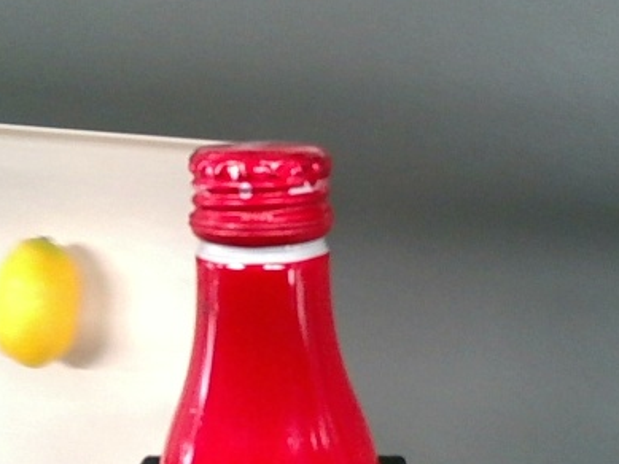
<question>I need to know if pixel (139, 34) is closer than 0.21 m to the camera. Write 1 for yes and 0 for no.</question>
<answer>0</answer>
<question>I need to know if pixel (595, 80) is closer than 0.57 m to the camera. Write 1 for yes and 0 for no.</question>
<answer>1</answer>
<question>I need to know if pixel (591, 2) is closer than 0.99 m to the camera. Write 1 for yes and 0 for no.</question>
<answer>1</answer>
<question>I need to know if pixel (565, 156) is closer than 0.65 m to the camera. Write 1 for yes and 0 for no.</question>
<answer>1</answer>
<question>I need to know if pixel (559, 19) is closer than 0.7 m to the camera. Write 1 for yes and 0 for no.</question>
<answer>1</answer>
